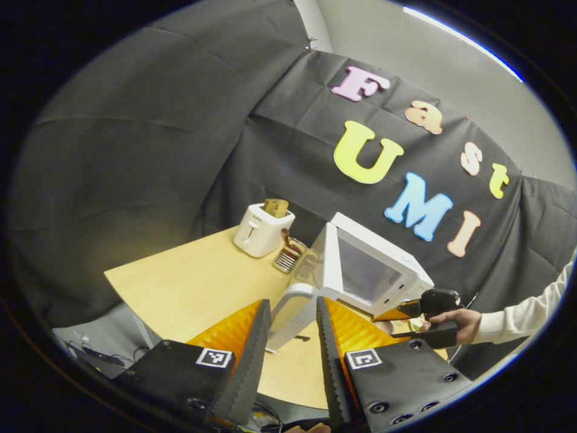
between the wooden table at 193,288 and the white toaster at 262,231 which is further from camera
the white toaster
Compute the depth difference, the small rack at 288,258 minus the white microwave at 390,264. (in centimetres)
Estimated 15.0 cm.
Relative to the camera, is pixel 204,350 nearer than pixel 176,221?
Yes.
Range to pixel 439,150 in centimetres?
It's roughly 80.7 cm from the lens.
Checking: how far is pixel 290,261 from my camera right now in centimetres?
It's roughly 65.3 cm from the lens.
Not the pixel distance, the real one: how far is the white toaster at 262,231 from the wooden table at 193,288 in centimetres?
Best guess: 31.2 cm.
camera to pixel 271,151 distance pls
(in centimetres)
About 100.3 cm.
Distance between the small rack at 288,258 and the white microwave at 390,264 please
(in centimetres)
They're about 34.3 cm apart.
